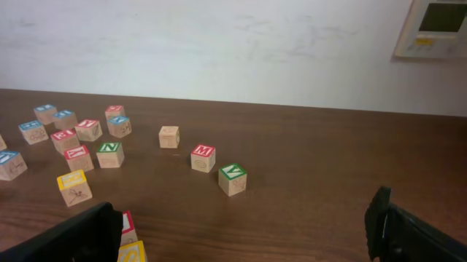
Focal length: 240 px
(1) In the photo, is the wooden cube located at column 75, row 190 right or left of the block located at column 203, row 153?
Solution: left
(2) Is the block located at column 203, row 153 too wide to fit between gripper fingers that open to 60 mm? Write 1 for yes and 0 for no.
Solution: 0
